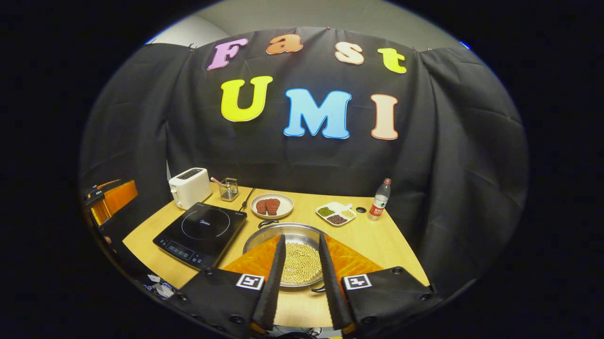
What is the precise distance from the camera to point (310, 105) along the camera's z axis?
73.3 cm

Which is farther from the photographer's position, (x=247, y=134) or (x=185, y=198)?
(x=247, y=134)

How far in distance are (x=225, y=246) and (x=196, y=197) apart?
15.06 inches

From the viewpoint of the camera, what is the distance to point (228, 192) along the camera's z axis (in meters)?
0.70

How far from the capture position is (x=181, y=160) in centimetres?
80.2

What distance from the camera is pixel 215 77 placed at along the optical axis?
2.190 feet

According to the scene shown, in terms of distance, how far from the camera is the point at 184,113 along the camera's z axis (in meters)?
0.73

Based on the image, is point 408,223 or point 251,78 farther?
point 408,223

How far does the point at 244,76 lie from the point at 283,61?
24.9 centimetres

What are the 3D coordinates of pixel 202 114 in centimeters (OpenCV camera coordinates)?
(-64.7, -42.9, 74.9)

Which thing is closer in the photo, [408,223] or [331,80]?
[331,80]

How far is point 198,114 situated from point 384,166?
123.6 cm

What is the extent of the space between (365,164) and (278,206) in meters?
0.55

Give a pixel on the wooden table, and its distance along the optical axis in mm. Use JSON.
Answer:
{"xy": [377, 245], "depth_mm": 471}

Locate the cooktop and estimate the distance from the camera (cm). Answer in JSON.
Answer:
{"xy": [201, 230], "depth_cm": 40.3}

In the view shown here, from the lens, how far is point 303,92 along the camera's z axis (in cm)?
71.1

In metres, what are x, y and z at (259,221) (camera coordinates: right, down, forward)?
(-0.185, 0.236, 0.597)

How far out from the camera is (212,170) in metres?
0.87

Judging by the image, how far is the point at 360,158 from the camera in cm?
81.6
